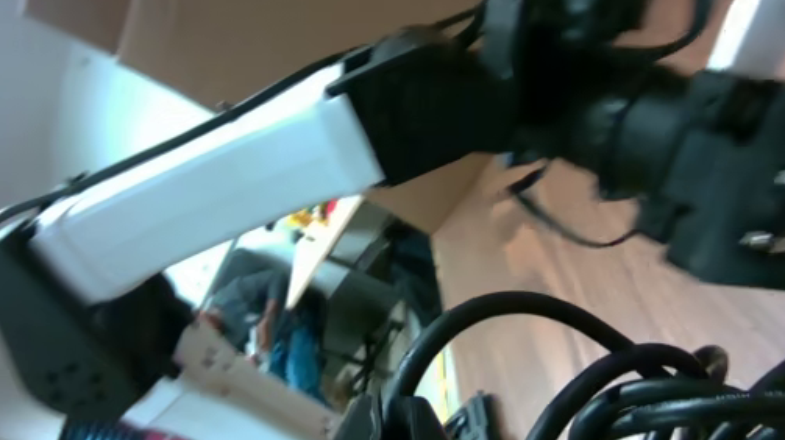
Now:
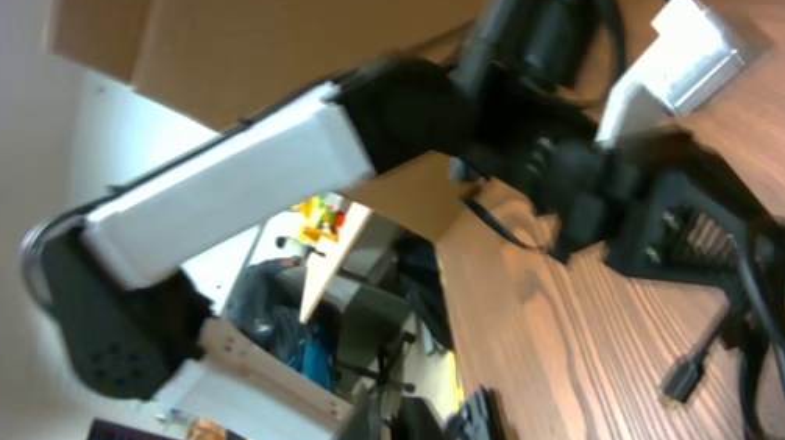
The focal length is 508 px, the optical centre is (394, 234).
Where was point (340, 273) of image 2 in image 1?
[329, 259]
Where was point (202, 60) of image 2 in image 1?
[190, 32]
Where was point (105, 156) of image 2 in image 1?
[89, 134]
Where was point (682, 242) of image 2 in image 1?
moved
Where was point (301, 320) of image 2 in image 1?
[288, 307]
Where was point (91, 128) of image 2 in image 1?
[75, 102]
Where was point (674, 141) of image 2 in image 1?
moved
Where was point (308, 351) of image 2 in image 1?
[294, 338]
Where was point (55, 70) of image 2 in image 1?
[37, 40]
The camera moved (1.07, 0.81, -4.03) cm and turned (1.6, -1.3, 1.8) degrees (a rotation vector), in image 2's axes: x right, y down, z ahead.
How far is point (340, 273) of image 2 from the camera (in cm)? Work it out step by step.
Match in image 1: (329, 259)
Lens distortion: small
Without the rotation = (329, 259) rotated by (-1.6, 1.3, -1.8) degrees = (342, 275)
Parallax in x = 342 - 340 = 2 px, too small to triangulate
Depth by eye ≈ 263.5 cm
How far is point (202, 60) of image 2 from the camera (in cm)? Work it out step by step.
Match in image 1: (190, 32)
Lens distortion: small
Without the rotation = (190, 32) rotated by (-1.6, 1.3, -1.8) degrees = (199, 56)
Parallax in y = 56 - 60 = -4 px, too small to triangulate
Depth by eye ≈ 84.7 cm
